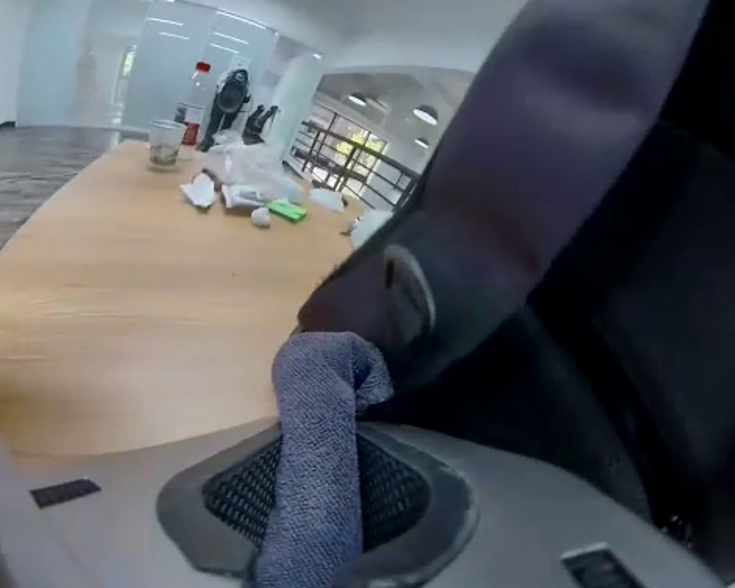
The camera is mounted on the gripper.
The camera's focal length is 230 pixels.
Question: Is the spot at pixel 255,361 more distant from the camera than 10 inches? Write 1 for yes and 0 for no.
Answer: 0

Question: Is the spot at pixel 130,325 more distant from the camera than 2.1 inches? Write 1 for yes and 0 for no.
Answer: 1

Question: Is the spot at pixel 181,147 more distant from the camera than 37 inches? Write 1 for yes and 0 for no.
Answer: 0

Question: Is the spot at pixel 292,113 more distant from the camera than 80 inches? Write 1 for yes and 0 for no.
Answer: 1

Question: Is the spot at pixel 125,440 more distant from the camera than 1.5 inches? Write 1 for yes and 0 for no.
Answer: 1

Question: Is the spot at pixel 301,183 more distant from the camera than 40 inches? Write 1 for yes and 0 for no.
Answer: 0

